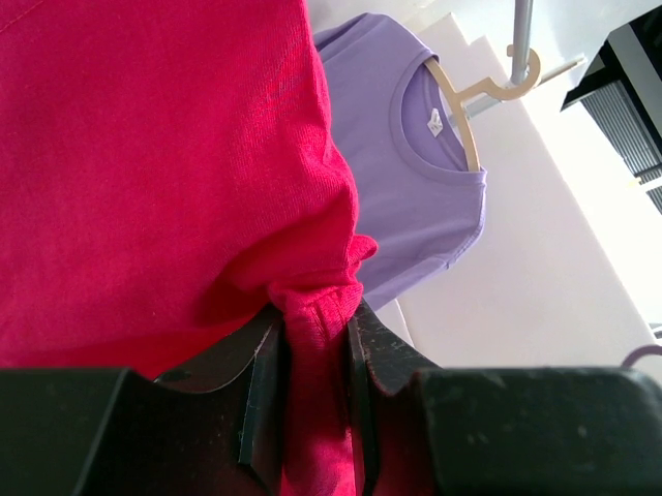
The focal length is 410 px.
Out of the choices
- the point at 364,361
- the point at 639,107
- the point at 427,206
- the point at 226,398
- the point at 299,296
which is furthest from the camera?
the point at 639,107

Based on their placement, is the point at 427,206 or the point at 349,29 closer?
the point at 427,206

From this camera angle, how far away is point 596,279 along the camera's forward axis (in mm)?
701

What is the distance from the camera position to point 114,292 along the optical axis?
13.3 cm

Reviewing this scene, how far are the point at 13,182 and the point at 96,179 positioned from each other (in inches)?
1.31

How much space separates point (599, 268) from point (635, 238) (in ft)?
4.00

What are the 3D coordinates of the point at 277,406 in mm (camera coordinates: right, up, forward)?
(-15, -40, 107)

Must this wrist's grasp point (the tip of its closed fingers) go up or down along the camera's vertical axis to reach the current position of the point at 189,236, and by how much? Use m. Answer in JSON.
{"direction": "up", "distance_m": 0.022}

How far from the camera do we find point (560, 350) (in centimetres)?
72.1

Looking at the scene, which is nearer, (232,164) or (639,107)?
(232,164)

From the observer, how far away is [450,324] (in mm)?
795

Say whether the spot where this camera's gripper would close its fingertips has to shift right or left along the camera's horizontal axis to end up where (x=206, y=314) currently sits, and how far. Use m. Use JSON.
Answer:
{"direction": "left", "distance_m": 0.037}

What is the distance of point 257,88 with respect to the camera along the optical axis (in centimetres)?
12.3

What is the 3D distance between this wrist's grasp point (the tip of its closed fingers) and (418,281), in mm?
431

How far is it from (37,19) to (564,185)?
77.7cm

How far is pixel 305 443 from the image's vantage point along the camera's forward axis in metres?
0.11

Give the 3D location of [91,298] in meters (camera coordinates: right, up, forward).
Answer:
(-0.082, -0.015, 0.135)

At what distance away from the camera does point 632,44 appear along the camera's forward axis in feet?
10.13

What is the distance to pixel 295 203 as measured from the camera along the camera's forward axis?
0.12 m

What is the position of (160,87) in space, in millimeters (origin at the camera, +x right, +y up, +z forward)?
(-58, 56, 135)

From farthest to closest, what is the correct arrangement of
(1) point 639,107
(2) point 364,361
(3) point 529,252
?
(1) point 639,107 → (3) point 529,252 → (2) point 364,361

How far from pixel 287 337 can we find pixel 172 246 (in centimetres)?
5.2

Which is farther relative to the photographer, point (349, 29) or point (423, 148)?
point (349, 29)

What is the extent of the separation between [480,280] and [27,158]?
74.6cm

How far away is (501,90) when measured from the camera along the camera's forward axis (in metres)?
0.56

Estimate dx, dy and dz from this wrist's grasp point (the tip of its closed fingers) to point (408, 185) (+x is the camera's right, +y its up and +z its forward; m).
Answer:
(0.117, 0.119, 0.459)

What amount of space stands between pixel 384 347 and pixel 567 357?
30.07 inches
